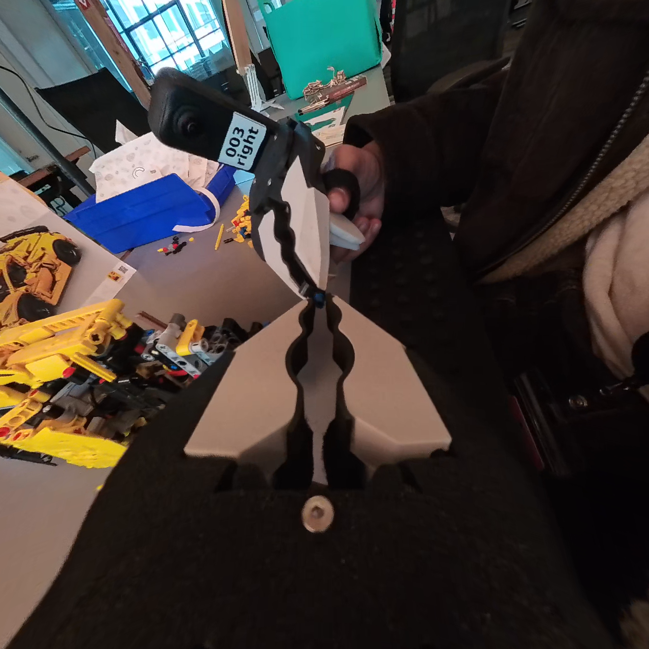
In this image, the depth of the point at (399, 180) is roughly 0.264 m.
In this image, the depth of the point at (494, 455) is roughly 0.063 m.
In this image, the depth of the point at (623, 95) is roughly 0.153 m.
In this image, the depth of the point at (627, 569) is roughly 0.119 m.
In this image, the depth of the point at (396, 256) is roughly 0.264 m.
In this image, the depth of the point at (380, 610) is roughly 0.039 m.
